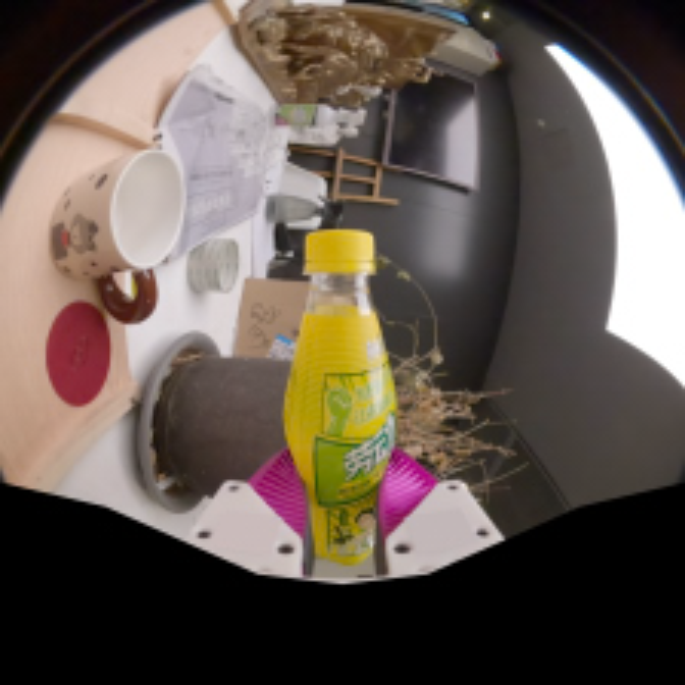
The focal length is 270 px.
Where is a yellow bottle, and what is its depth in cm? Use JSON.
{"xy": [340, 405], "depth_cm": 10.0}
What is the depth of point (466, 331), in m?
2.535
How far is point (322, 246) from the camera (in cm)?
9.8
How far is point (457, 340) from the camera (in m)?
2.569
